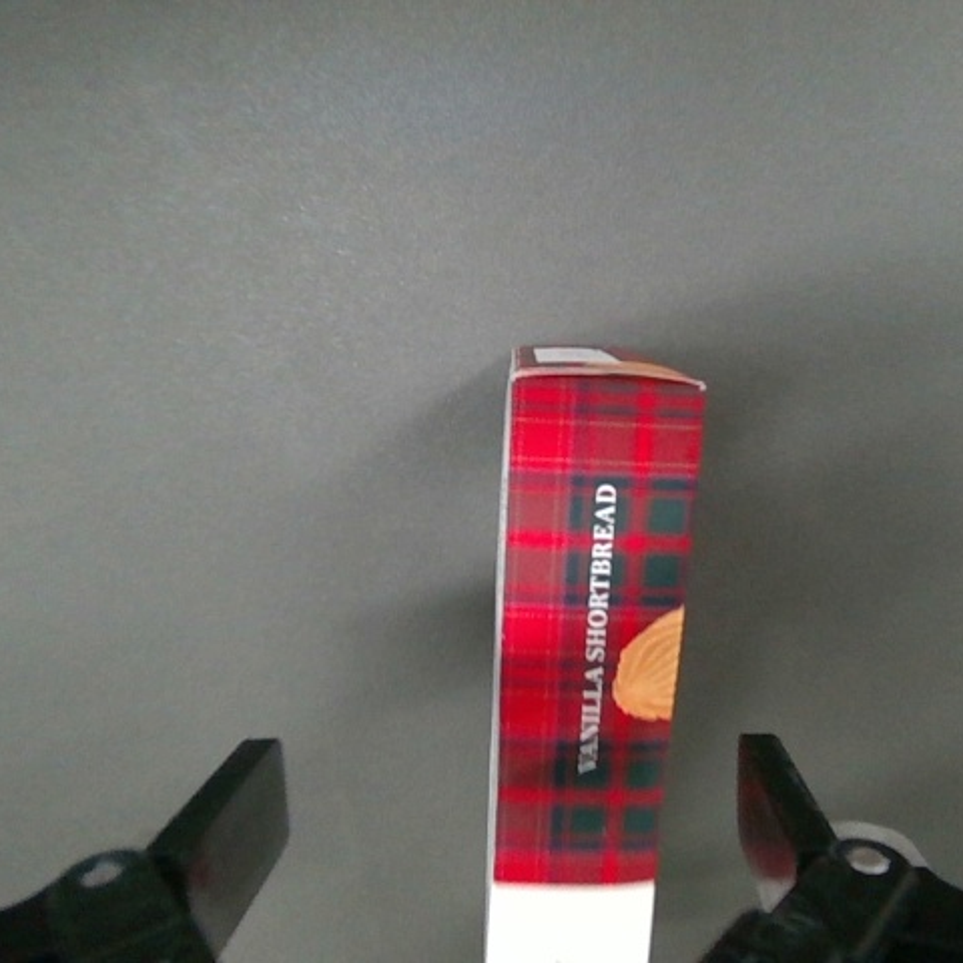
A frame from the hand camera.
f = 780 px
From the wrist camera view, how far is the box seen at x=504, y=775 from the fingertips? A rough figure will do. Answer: Approximately 2 centimeters.
